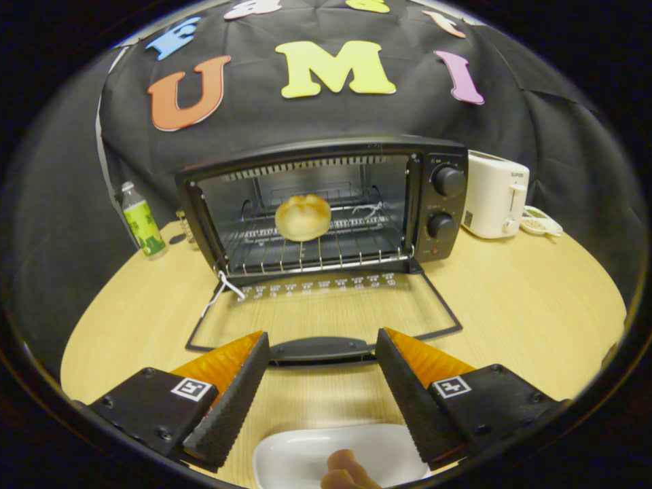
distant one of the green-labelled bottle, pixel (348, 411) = green-labelled bottle
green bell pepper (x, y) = green bell pepper not visible
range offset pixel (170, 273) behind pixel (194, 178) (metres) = 0.15
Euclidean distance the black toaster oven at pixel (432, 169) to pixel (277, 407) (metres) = 0.30
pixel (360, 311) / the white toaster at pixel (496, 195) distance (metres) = 0.30
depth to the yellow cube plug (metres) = no yellow cube plug in view
